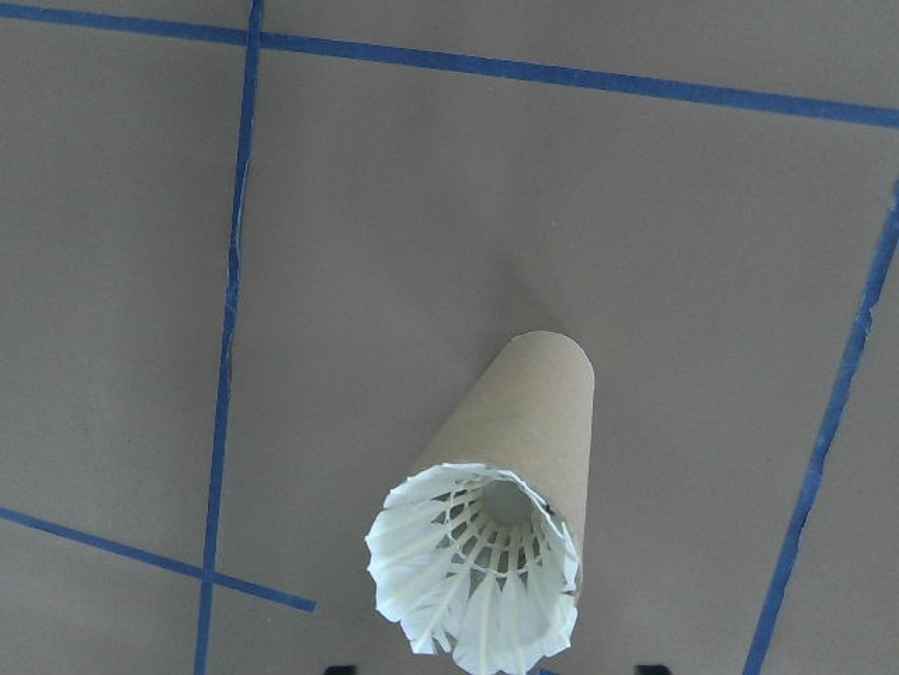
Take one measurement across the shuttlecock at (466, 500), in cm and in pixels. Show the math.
Actual span ≈ 6.5 cm
Opposite edges: (388, 495), (584, 508)
Span in pixels = √((584 - 388)² + (508 - 495)²) = 196 px
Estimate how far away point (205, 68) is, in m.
0.44
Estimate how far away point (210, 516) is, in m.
0.51
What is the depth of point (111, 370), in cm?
50.4
